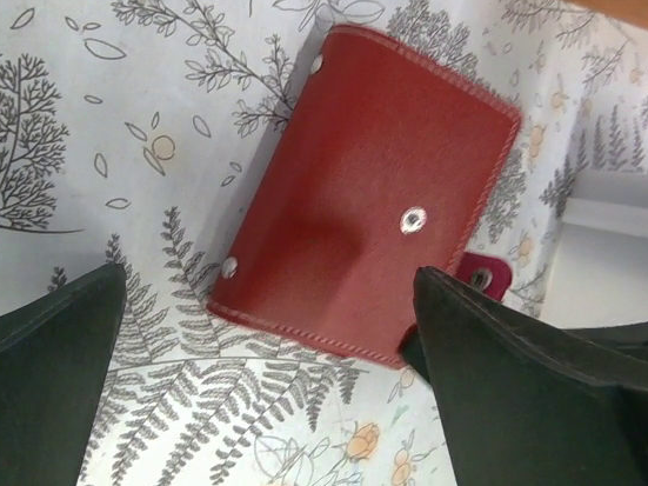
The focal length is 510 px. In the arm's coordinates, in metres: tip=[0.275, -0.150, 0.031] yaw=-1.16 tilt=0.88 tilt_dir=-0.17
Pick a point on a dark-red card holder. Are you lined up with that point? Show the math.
Dark-red card holder: pixel (398, 138)
Going straight down, the gripper lands at: (244, 263)
Gap right in the image ≈ 0.046 m
Gap up in the image ≈ 0.039 m
Image right, in the arm's axes = (cos(yaw), sin(yaw)) = (cos(-1.16), sin(-1.16)) = (0.399, -0.917)
Image up, in the arm's axes = (-sin(yaw), cos(yaw)) = (0.917, 0.399)
Move = gap right × image right + gap up × image up = 0.046 × (0.399, -0.917) + 0.039 × (0.917, 0.399) = (0.054, -0.027) m
New position = tip + move = (0.275, -0.150) + (0.054, -0.027) = (0.329, -0.177) m
Distance to move = √(0.054² + (-0.027)²) = 0.060 m
Lined up (within 0.02 m)? 0.060 ≥ 0.02, so no
